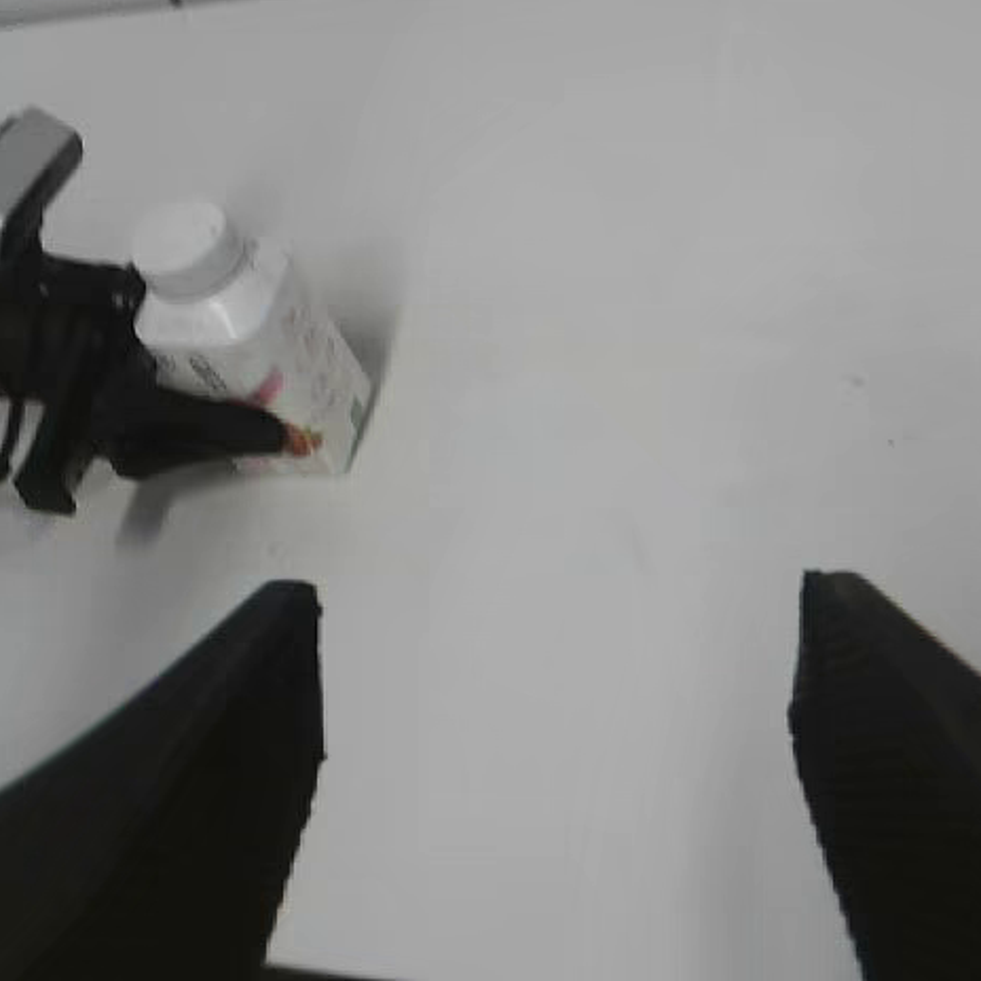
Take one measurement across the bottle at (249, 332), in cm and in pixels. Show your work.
Real span ~ 11.9 cm
Opposite edges: (132, 258), (368, 407)
Apparent span = sqrt((368 - 132)**2 + (407 - 258)**2) = 279 px
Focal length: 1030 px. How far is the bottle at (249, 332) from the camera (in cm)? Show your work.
Distance = focal length * real span / apparent span = 1030 * 11.9 / 279 = 43.9 cm
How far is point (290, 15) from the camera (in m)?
0.694
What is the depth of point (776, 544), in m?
0.398
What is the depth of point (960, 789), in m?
0.078
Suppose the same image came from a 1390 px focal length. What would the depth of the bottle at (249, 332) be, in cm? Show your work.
Distance = focal length * real span / apparent span = 1390 * 11.9 / 279 = 59.3 cm
